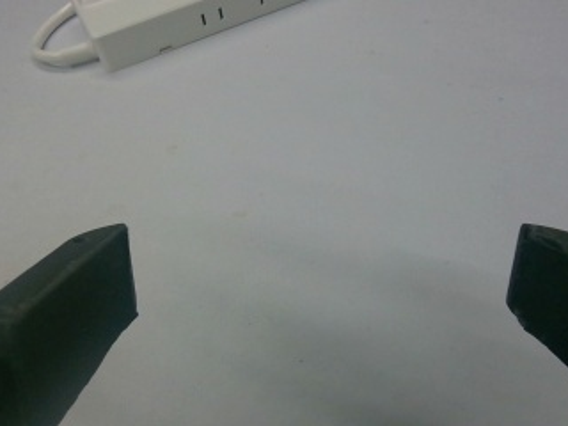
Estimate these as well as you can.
(1) Measured from the camera, is the strip at (176, 27) farther than the spot at pixel (455, 244)? True or false?
Solution: true
(2) Measured from the camera, is the spot at pixel (487, 169) farther than the spot at pixel (325, 70)? True or false?
Solution: false
(3) Measured from the camera, is the spot at pixel (520, 31) farther than the spot at pixel (18, 196)? True or false?
Solution: true
(4) Measured from the camera, is the spot at pixel (173, 164) farther than the spot at pixel (359, 389)? True or false?
Solution: true
(5) How much distance lies between the spot at pixel (173, 164) and the spot at pixel (520, 31), point to point, in cm? Digits only.
Solution: 23.0
(6) Estimate the true distance between the spot at pixel (18, 196) and the strip at (176, 27). In cm, please. Digits only.
Solution: 14.1
(7) How far is the spot at pixel (487, 169) away from the spot at pixel (359, 389), in cm? Digits only.
Solution: 11.6
